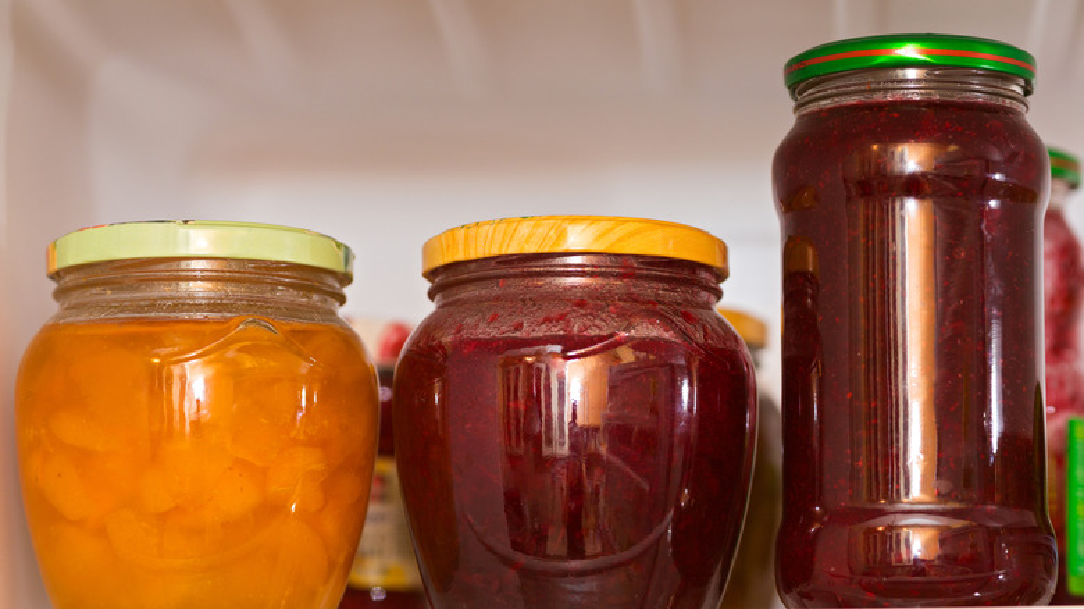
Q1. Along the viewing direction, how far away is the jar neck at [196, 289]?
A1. 17 inches

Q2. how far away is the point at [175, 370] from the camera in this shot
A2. 16 inches

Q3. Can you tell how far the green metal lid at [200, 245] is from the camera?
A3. 17 inches

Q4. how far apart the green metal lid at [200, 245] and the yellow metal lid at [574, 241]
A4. 4 inches

